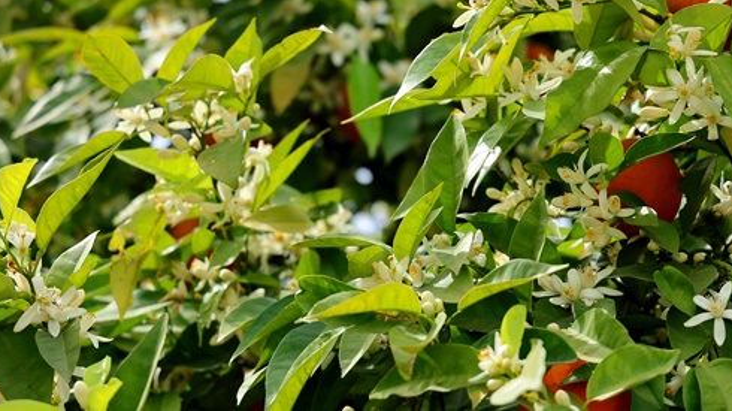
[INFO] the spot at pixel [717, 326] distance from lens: 1051 mm.
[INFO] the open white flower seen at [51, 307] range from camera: 1107 mm.
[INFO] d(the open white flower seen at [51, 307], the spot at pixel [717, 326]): 384 mm.
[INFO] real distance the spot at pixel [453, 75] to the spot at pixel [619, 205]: 130 mm.
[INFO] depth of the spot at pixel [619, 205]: 1096 mm.
